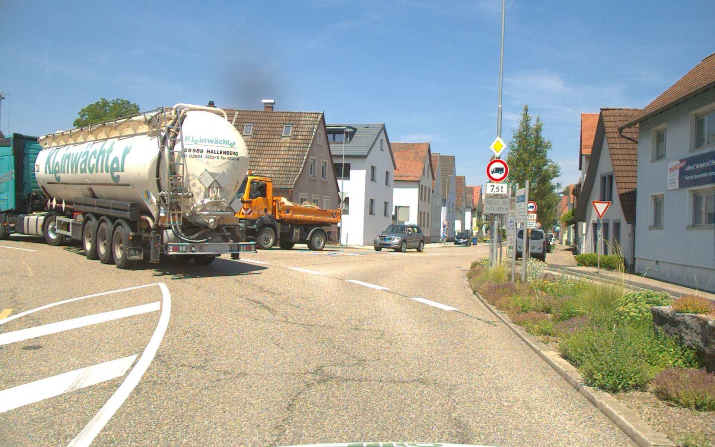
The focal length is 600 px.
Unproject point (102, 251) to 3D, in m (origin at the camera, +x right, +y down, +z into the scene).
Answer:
(-7.27, 0.84, 16.75)

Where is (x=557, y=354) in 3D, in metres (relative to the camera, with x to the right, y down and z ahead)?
(2.13, 1.41, 6.61)

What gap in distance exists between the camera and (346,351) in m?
6.94

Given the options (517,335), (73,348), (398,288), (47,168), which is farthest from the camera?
(47,168)

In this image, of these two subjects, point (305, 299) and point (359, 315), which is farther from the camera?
point (305, 299)

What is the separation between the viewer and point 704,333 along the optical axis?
5746 millimetres

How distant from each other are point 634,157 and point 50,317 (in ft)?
89.4

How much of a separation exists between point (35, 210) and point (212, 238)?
1291 cm

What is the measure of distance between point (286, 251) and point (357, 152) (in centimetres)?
2530

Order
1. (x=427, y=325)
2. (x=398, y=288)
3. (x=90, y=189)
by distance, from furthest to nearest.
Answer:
(x=90, y=189) → (x=398, y=288) → (x=427, y=325)

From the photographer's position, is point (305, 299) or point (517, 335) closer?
point (517, 335)

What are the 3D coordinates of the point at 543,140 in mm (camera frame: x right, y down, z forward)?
(10003, -4212, 33338)

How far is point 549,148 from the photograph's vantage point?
3385cm

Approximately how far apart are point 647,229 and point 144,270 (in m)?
20.0

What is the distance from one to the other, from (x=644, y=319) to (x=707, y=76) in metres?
16.8

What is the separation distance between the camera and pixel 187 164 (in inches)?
522

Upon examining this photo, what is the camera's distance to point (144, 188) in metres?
14.2

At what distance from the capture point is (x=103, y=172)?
1632cm

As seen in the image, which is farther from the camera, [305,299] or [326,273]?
[326,273]

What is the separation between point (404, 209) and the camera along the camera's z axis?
5857 centimetres

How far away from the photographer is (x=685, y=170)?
21.4 meters

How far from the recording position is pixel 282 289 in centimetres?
1239

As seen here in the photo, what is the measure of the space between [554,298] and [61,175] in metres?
16.7
